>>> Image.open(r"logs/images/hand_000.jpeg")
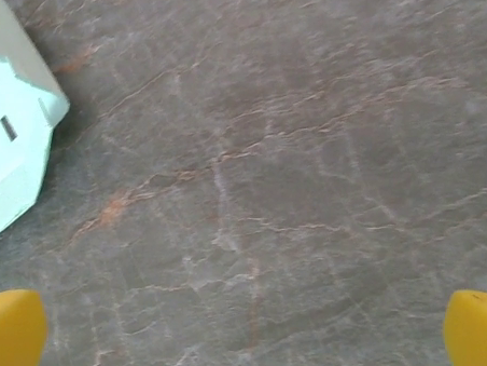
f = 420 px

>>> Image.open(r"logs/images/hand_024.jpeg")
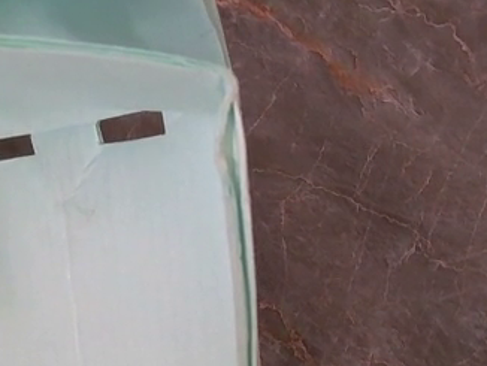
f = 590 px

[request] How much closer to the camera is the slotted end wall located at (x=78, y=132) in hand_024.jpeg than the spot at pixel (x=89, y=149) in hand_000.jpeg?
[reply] 4.4 cm
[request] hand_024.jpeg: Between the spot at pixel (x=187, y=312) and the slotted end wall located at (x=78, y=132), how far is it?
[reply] about 7.1 cm
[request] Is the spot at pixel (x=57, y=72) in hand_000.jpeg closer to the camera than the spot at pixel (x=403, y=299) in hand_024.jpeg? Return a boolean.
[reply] false
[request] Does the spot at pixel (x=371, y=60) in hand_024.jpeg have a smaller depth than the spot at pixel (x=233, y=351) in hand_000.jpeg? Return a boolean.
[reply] false
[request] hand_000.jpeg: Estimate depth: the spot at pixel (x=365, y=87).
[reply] about 21.7 cm
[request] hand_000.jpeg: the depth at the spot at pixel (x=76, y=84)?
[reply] about 25.7 cm
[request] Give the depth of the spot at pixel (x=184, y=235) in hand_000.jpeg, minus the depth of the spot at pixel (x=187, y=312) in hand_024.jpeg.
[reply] 2.9 cm
